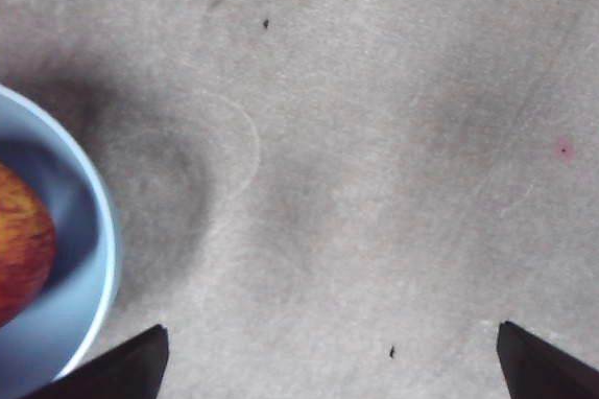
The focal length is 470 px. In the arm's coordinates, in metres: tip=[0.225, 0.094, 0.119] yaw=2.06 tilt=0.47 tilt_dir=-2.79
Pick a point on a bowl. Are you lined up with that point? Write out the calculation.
Bowl: pixel (91, 279)
Spot straight below the gripper: (319, 307)
Gap right in the picture: about -0.096 m
Gap up in the picture: about 0.014 m
Picture right, in the arm's axes = (cos(yaw), sin(yaw)) = (cos(2.06), sin(2.06)) = (-0.470, 0.883)
Picture up, in the arm's axes = (-sin(yaw), cos(yaw)) = (-0.883, -0.470)
Move = gap right * picture right + gap up * picture up = -0.096 * (-0.470, 0.883) + 0.014 * (-0.883, -0.470) = (0.033, -0.091) m
Goal = tip + move = (0.225, 0.094) + (0.033, -0.091) = (0.258, 0.003) m
Length of the move = sqrt(0.033^2 + (-0.091)^2) = 0.097 m
Lined up (within 0.02 m)? 0.097 >= 0.02, so no
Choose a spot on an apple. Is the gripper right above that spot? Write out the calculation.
Apple: pixel (18, 242)
Spot straight below the gripper: (319, 307)
Gap right in the picture: about -0.105 m
Gap up in the picture: about 0.026 m
Picture right, in the arm's axes = (cos(yaw), sin(yaw)) = (cos(2.06), sin(2.06)) = (-0.470, 0.883)
Picture up, in the arm's axes = (-sin(yaw), cos(yaw)) = (-0.883, -0.470)
Move = gap right * picture right + gap up * picture up = -0.105 * (-0.470, 0.883) + 0.026 * (-0.883, -0.470) = (0.026, -0.105) m
Goal = tip + move = (0.225, 0.094) + (0.026, -0.105) = (0.251, -0.011) m
Length of the move = sqrt(0.026^2 + (-0.105)^2) = 0.108 m
Lined up (within 0.02 m)? 0.108 >= 0.02, so no
